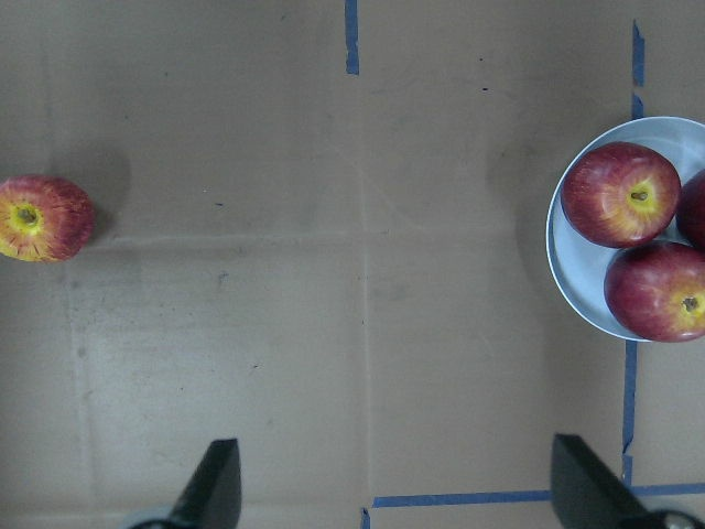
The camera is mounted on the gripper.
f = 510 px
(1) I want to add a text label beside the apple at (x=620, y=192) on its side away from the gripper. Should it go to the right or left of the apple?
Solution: Right.
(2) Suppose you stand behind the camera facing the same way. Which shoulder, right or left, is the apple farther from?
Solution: Left.
